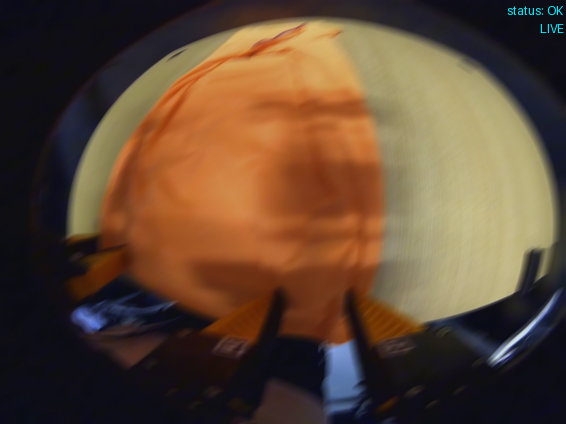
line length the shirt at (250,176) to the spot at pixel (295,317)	13 centimetres.
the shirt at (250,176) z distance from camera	14 centimetres.
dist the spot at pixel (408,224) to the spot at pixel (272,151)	12 centimetres.
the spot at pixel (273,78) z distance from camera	15 centimetres.
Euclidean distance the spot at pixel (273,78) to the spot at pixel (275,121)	7 centimetres.
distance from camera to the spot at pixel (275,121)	14 centimetres.
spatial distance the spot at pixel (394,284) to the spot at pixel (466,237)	8 centimetres.
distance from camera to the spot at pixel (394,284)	12 centimetres.
